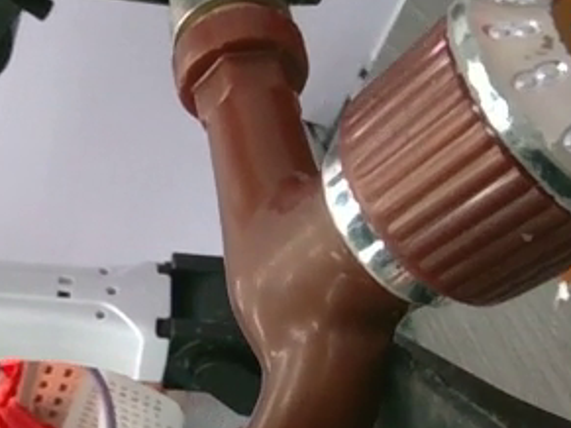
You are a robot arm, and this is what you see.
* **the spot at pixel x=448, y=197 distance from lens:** 0.11 m
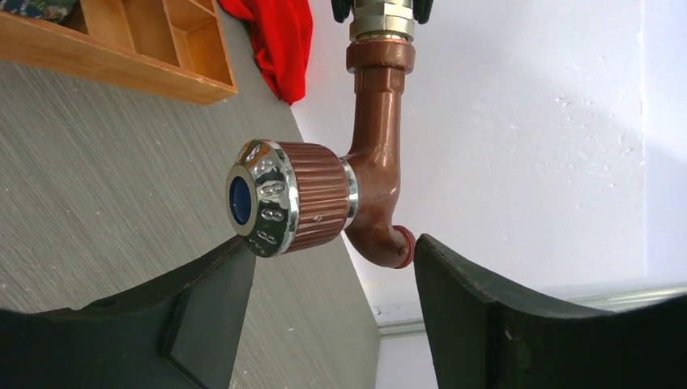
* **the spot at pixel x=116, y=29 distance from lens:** 0.31 m
